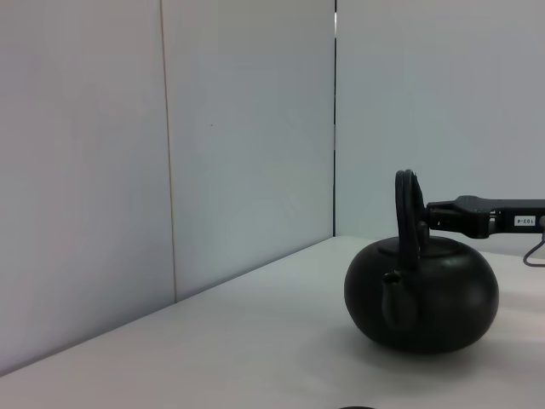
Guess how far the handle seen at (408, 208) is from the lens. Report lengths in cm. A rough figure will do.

approximately 43 centimetres

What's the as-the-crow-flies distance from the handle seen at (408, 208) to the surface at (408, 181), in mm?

approximately 22 millimetres

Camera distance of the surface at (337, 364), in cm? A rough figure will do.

approximately 46 centimetres

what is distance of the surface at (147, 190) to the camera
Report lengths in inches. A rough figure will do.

approximately 23 inches

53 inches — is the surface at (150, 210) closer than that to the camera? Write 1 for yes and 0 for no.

1

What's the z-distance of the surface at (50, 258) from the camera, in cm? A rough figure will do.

approximately 50 centimetres

